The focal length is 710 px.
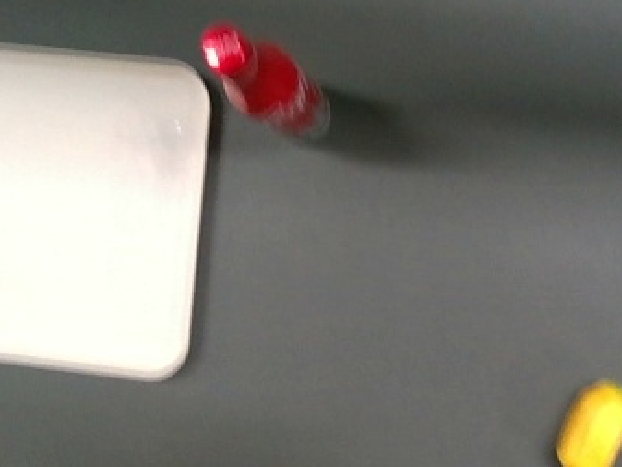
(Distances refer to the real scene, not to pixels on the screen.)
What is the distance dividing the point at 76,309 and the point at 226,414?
0.16 m

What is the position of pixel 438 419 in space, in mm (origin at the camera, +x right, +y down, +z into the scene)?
(106, 156, 579)

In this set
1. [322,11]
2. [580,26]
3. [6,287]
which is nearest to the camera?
[580,26]

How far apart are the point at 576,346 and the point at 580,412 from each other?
56 mm

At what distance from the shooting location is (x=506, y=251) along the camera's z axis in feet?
1.89

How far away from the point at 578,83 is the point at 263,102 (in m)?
0.26

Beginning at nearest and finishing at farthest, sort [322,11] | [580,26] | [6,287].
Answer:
[580,26] → [322,11] → [6,287]

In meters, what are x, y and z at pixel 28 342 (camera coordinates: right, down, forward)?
(-0.242, 0.096, 0.651)

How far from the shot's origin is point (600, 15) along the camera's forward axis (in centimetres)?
56.9

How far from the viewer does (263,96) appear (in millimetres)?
486

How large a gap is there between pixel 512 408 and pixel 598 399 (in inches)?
2.87

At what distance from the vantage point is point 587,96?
0.57 meters

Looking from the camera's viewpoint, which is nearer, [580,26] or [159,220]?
[580,26]

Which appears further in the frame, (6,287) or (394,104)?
(6,287)

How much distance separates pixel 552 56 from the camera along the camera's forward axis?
1.885 ft

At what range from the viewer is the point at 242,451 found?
610 mm

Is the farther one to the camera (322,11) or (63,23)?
(63,23)

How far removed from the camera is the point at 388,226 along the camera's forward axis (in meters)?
0.59

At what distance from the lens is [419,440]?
0.58 meters

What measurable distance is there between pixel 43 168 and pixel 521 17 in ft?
1.39

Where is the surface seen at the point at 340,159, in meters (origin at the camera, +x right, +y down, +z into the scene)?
(0.026, -0.061, 0.605)

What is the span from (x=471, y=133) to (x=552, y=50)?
0.10m

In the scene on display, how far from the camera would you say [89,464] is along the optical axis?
0.64 meters
